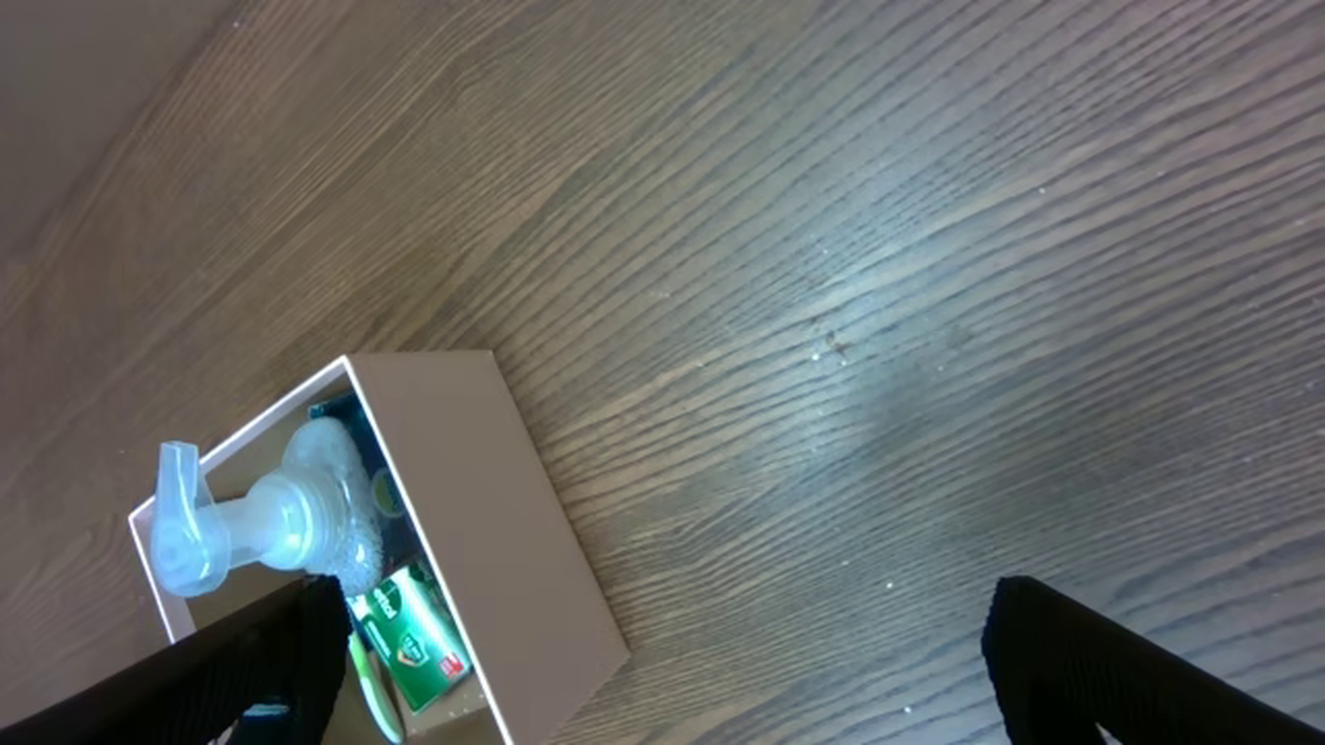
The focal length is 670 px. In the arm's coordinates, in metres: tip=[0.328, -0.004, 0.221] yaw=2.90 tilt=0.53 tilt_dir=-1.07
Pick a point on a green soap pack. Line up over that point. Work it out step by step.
Green soap pack: pixel (406, 621)
Going straight down, the gripper lands at: (846, 426)
Gap right in the picture ≈ -0.235 m
Gap up in the picture ≈ -0.121 m
Picture right, in the arm's axes = (cos(yaw), sin(yaw)) = (cos(2.90), sin(2.90)) = (-0.971, 0.239)
Picture up, in the arm's axes = (-sin(yaw), cos(yaw)) = (-0.239, -0.971)
Move = gap right × picture right + gap up × picture up = -0.235 × (-0.971, 0.239) + (-0.121) × (-0.239, -0.971) = (0.257, 0.061) m
Target = tip + move = (0.328, -0.004) + (0.257, 0.061) = (0.585, 0.057) m
Distance to move = √(0.257² + 0.061²) = 0.264 m
Lined up before moving (within 0.02 m)? 0.264 ≥ 0.02, so no
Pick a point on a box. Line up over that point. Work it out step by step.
Box: pixel (541, 632)
Going straight down, the gripper lands at: (846, 426)
Gap right in the picture ≈ -0.126 m
Gap up in the picture ≈ -0.095 m
Picture right, in the arm's axes = (cos(yaw), sin(yaw)) = (cos(2.90), sin(2.90)) = (-0.971, 0.239)
Picture up, in the arm's axes = (-sin(yaw), cos(yaw)) = (-0.239, -0.971)
Move = gap right × picture right + gap up × picture up = -0.126 × (-0.971, 0.239) + (-0.095) × (-0.239, -0.971) = (0.145, 0.062) m
Target = tip + move = (0.328, -0.004) + (0.145, 0.062) = (0.473, 0.058) m
Distance to move = √(0.145² + 0.062²) = 0.158 m
Lined up before moving (within 0.02 m)? 0.158 ≥ 0.02, so no
